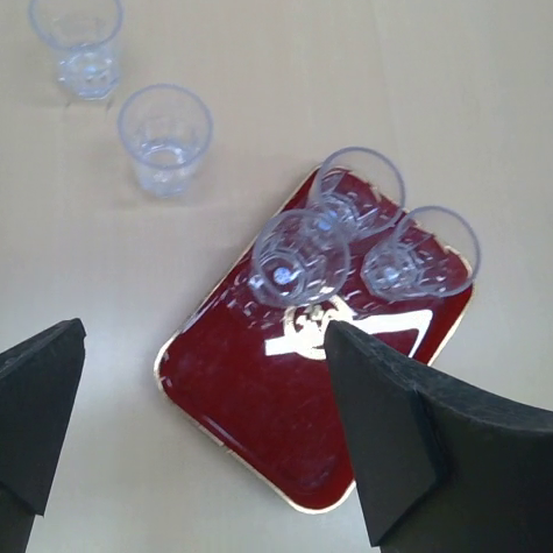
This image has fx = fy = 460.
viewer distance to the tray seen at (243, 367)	13.5 inches
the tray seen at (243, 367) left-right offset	right: 0.9 inches
